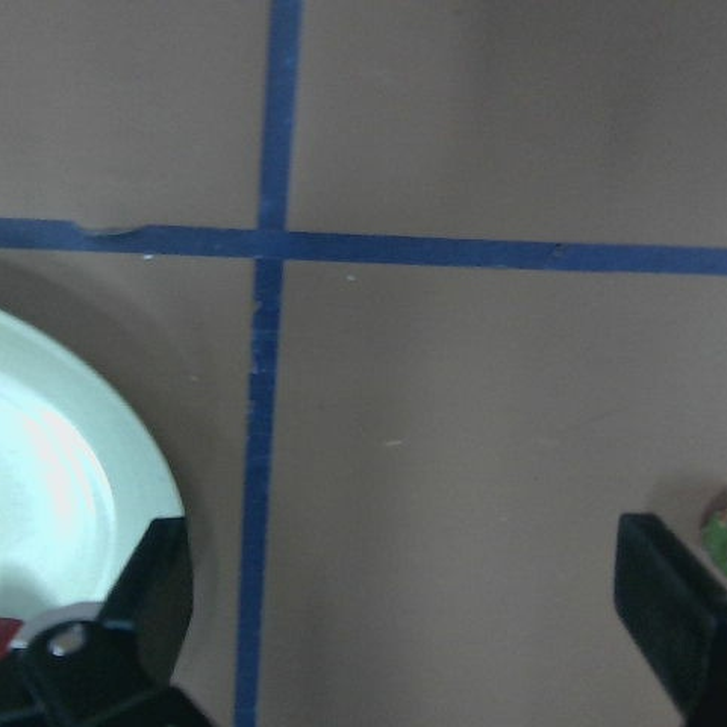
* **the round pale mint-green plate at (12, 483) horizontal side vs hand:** left
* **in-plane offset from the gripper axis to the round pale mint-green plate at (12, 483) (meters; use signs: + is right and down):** -0.133, 0.023
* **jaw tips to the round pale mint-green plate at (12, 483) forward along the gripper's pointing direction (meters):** 0.086
